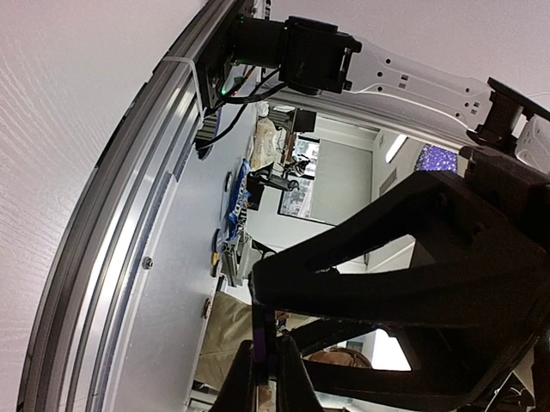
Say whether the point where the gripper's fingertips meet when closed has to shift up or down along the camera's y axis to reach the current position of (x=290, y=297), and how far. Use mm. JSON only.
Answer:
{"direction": "up", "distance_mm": 29}

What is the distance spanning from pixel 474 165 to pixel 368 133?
12.999 feet

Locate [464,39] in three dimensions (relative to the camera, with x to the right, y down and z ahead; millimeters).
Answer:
(360, -294, 392)

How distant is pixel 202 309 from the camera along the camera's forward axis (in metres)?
0.568

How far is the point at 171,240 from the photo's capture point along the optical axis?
311 millimetres

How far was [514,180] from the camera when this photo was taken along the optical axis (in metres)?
0.068

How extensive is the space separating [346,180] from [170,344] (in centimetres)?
369.7

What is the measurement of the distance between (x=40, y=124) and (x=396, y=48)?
55.5 cm

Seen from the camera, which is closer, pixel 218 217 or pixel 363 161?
pixel 218 217

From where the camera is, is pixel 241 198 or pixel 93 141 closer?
pixel 93 141

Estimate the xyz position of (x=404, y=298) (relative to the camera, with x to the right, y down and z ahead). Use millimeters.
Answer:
(32, 23, 61)

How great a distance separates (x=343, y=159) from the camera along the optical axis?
12.641 feet

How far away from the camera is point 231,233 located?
67.9 centimetres

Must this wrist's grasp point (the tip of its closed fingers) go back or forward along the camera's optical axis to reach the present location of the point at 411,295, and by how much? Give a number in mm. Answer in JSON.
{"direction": "back", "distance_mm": 33}

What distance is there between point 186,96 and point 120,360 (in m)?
0.245

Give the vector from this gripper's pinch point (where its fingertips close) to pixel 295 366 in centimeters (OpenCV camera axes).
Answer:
(0.8, -0.6, -2.0)

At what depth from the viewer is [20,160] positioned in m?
0.098

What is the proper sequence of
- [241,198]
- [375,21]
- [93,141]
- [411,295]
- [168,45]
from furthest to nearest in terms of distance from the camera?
[241,198] > [375,21] > [168,45] > [93,141] > [411,295]

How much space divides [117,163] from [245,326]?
797mm

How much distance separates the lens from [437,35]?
407 millimetres

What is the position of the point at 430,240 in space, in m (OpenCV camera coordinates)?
(0.057, 0.014, 0.091)

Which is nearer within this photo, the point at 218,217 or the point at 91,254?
the point at 91,254

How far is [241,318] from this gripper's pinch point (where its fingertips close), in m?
0.844

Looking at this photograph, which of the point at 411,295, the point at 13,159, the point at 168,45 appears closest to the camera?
the point at 411,295

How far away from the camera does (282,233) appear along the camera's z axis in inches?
150.19

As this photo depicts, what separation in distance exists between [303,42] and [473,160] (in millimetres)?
255

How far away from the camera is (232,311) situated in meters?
0.877
